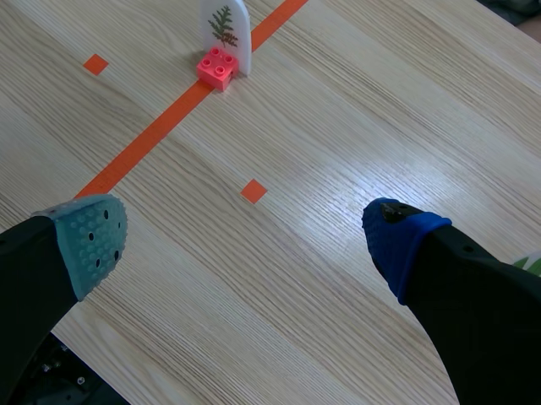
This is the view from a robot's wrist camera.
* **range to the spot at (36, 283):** 8.1 cm
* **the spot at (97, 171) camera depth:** 32.0 cm
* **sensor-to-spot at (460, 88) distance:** 40.7 cm
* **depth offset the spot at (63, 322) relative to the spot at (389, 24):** -13.5 cm
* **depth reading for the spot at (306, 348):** 30.3 cm
